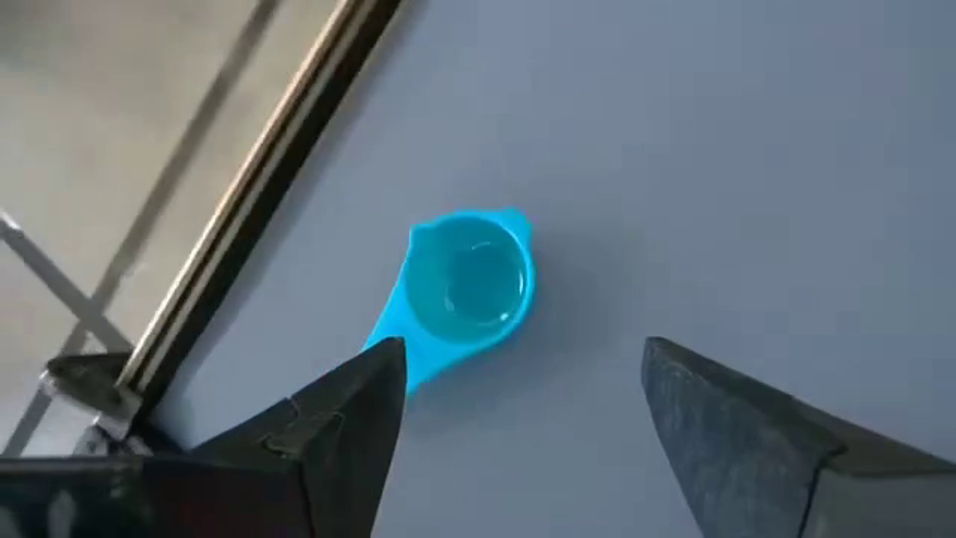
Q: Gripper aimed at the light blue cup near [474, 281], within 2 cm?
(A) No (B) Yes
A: A
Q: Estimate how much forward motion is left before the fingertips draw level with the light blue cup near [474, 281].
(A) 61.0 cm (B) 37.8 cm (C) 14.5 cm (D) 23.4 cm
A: C
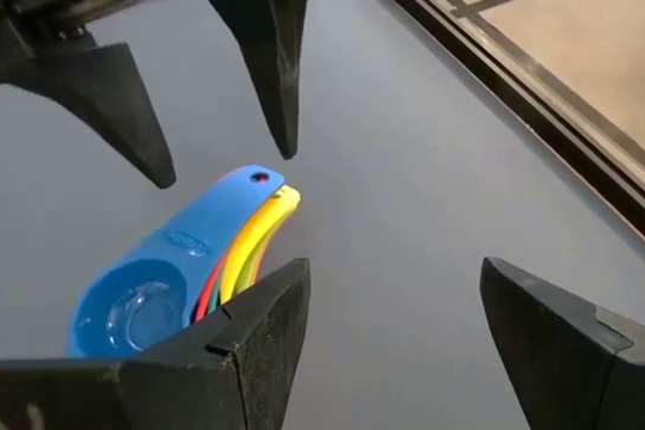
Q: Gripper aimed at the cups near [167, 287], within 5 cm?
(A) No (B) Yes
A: A
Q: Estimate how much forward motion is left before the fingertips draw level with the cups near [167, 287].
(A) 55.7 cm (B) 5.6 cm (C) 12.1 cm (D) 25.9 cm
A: B
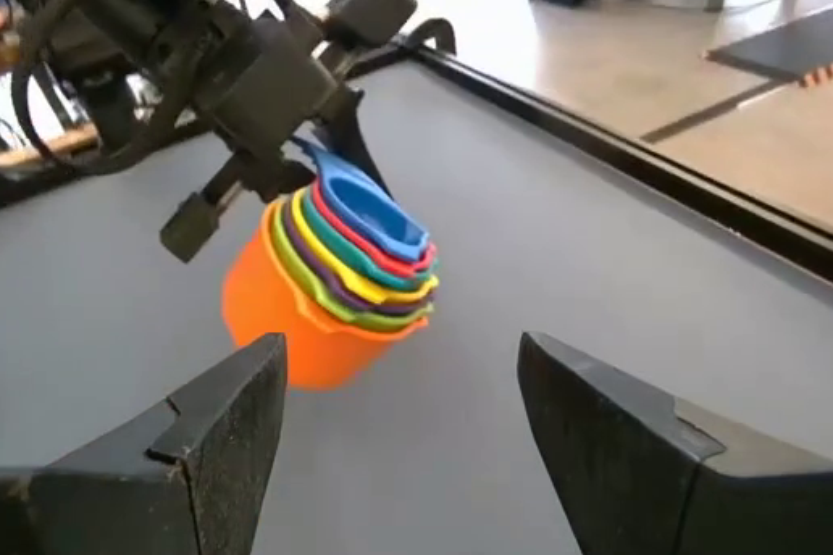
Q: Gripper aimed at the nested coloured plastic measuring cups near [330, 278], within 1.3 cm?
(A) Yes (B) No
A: B
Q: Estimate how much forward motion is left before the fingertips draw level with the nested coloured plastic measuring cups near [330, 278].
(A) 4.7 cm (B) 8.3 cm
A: B
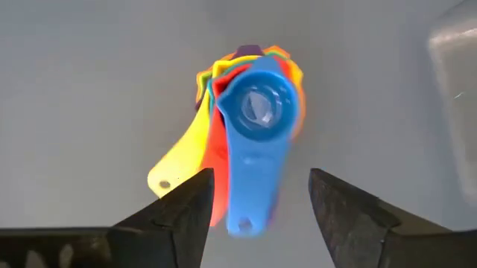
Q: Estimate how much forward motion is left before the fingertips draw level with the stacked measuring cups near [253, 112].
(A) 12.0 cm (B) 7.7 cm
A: B
